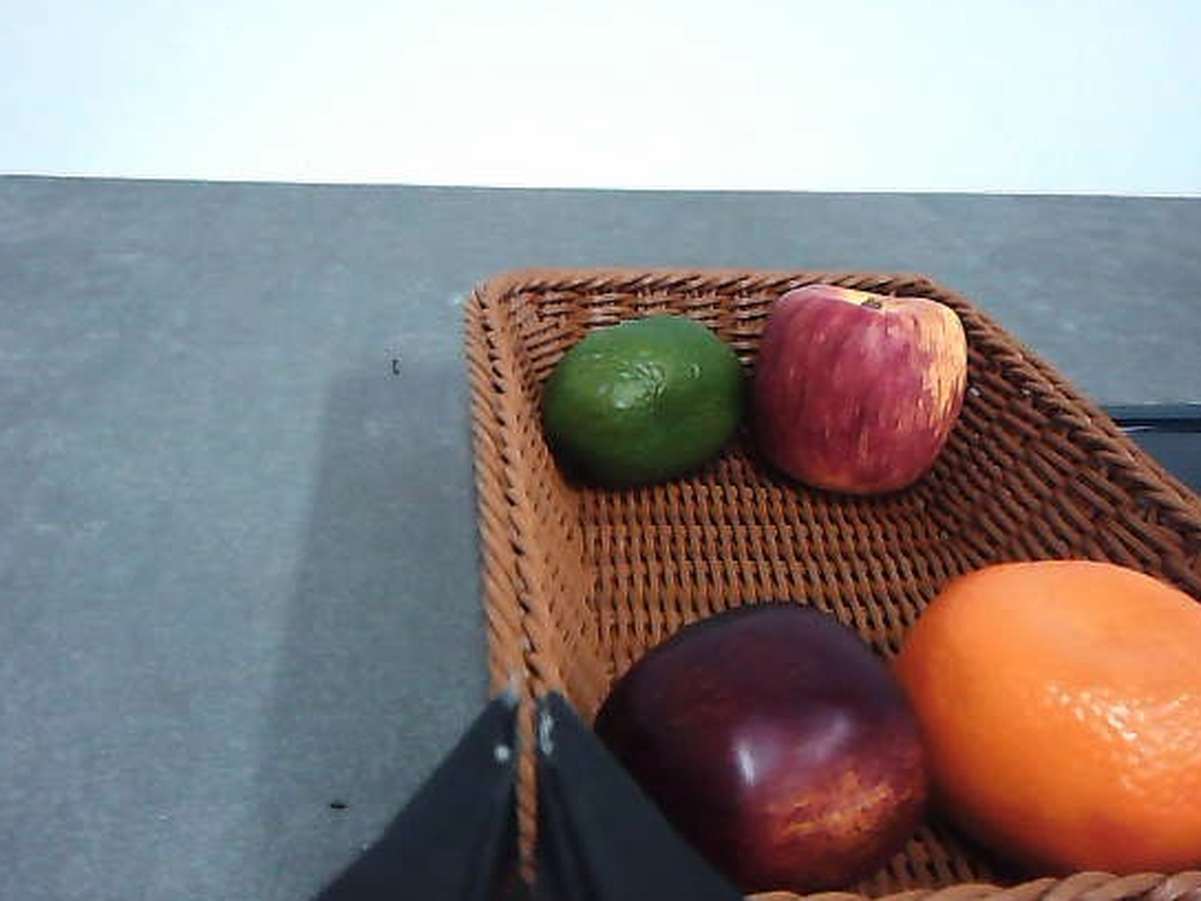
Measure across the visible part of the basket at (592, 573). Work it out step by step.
Actual size ~ 19.7 cm
Edge pixels: (481, 499), (1146, 457)
Size in pixels = sqrt((1146 - 481)**2 + (499 - 457)**2) = 666 px
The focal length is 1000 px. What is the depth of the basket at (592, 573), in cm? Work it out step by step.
Depth = focal length * actual size / size in pixels = 1000 * 19.7 / 666 = 29.6 cm
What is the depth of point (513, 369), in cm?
33.1
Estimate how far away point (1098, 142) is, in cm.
73.1
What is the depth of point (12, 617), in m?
0.311
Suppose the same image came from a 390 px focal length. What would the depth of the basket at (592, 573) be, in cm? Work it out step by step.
Depth = focal length * actual size / size in pixels = 390 * 19.7 / 666 = 11.5 cm
